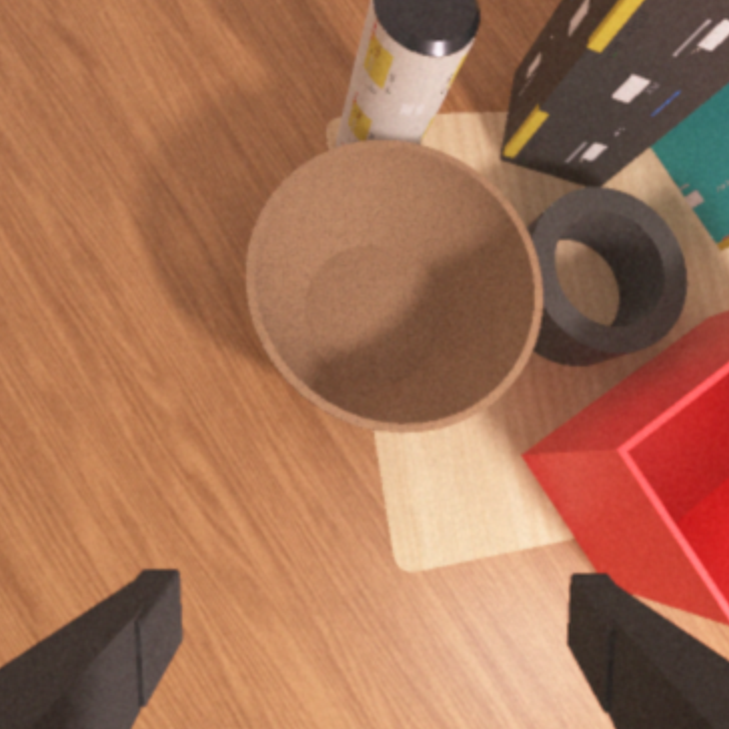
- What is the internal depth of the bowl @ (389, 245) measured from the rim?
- 7 cm
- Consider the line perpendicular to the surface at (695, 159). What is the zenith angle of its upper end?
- 90 deg
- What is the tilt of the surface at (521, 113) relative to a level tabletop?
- 90 deg
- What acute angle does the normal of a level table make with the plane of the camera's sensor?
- 75 deg
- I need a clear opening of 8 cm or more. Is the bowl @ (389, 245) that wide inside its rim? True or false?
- True
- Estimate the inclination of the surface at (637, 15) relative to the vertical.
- 0 deg
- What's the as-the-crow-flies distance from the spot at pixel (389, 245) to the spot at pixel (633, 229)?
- 16 cm
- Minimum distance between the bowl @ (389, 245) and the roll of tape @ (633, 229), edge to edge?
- 1 cm
